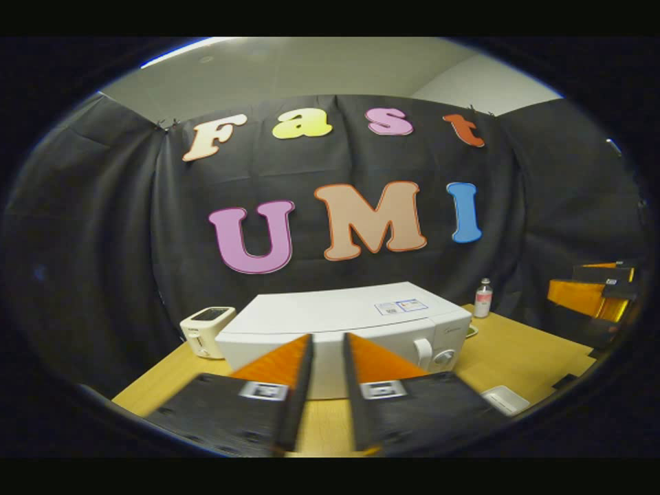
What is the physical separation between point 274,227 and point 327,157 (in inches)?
12.70

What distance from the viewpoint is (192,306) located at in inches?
26.57

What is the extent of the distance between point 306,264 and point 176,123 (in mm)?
891

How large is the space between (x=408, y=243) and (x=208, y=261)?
701 millimetres

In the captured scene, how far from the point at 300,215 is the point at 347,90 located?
2.642 feet

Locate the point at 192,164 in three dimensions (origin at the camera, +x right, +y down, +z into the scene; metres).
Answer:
(-0.512, -0.356, 0.648)

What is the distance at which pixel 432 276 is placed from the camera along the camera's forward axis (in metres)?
0.721

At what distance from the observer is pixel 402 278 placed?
752mm

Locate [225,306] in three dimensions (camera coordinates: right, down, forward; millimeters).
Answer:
(-374, 237, 694)

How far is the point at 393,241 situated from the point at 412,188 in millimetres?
233

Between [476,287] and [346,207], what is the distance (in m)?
0.582

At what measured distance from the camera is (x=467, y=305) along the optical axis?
67.5 cm

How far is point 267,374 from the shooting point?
80mm

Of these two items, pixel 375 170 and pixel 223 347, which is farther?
pixel 375 170

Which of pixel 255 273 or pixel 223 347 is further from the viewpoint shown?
pixel 255 273

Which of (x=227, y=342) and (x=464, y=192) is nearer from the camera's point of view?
(x=227, y=342)

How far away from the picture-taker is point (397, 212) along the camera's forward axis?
2.357 feet

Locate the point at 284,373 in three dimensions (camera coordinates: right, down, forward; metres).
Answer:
(-0.020, 0.064, 0.082)

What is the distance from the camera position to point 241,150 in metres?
0.661

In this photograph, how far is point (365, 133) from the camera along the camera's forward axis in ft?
2.295

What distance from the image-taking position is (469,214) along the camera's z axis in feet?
2.293
